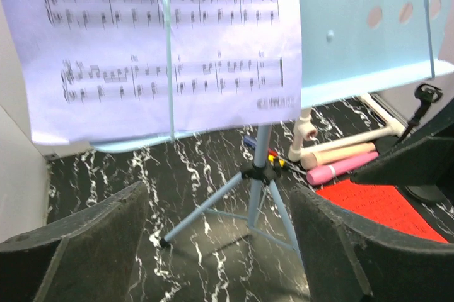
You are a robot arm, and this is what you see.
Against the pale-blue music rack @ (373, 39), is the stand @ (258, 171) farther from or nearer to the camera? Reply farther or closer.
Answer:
farther
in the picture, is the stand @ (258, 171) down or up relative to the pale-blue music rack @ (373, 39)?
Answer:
down
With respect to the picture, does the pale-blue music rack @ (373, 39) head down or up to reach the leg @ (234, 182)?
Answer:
down
